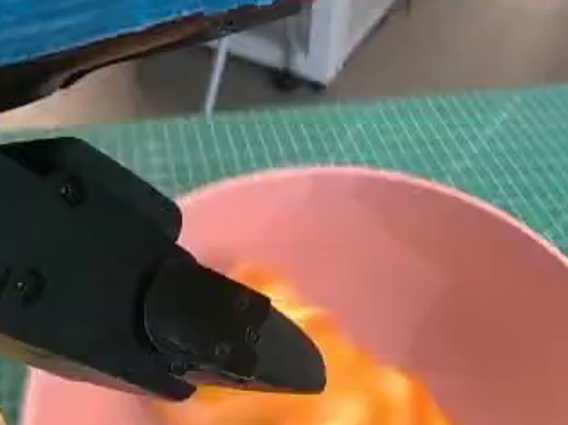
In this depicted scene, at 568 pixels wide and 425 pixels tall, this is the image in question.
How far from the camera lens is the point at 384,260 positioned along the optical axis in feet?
0.98

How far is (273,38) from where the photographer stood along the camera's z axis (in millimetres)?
1335

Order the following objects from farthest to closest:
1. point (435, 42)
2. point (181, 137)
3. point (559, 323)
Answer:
point (435, 42), point (181, 137), point (559, 323)

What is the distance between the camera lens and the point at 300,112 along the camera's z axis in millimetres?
487

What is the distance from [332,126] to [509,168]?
121 millimetres

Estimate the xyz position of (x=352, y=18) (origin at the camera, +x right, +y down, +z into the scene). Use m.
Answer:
(0.133, -0.374, 1.348)

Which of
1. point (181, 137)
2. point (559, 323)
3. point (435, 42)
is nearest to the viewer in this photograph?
point (559, 323)

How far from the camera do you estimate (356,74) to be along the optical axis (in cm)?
138.0

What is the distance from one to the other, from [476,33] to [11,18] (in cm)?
159.1

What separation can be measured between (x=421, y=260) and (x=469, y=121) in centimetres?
23.1

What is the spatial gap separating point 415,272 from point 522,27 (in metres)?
1.44

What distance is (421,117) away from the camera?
0.49 metres

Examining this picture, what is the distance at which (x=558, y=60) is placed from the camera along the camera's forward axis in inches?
58.29

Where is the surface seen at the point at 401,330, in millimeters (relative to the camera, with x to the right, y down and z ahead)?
(50, 50, 301)

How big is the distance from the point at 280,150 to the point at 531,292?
22.5cm

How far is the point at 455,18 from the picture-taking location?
157.2 cm

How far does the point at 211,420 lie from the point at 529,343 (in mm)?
123

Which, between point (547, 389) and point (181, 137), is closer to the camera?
point (547, 389)

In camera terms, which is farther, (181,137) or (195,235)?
(181,137)

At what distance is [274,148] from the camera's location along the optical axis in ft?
1.50

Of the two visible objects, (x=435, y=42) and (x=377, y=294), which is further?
(x=435, y=42)

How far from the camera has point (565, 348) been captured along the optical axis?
0.830 ft

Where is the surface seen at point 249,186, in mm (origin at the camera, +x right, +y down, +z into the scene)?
(-13, -10, 279)
